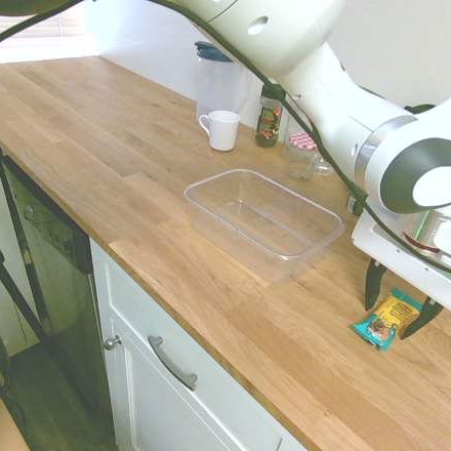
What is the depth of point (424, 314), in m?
0.543
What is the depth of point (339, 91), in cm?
43.5
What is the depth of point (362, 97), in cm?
45.1
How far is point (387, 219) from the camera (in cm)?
54.2
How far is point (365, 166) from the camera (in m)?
0.414
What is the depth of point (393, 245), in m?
0.547
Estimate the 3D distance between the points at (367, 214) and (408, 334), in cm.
18.5
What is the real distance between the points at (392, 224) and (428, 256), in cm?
6.2
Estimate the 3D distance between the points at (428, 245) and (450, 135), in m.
0.147
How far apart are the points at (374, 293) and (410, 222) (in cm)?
16.5
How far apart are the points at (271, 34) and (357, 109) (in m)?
0.222
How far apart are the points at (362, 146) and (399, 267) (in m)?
0.209
